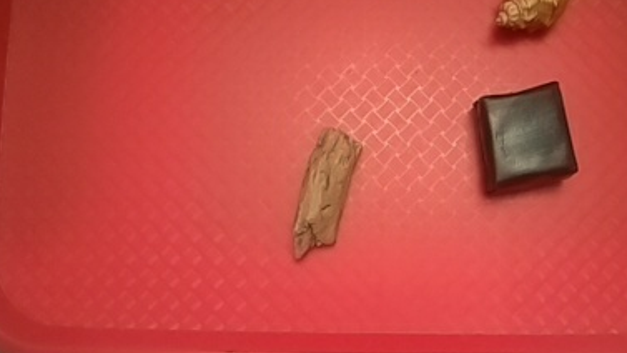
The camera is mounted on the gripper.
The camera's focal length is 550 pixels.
If the image were rotated 180 degrees in its own plane, which side of the black rectangular block at (x=524, y=139) would the wood chip at (x=325, y=193) be on, left or right?
right

If the gripper were lined up over the black rectangular block at (x=524, y=139) but meant to reach the wood chip at (x=325, y=193), which way should it shift in the image, right or left?
left

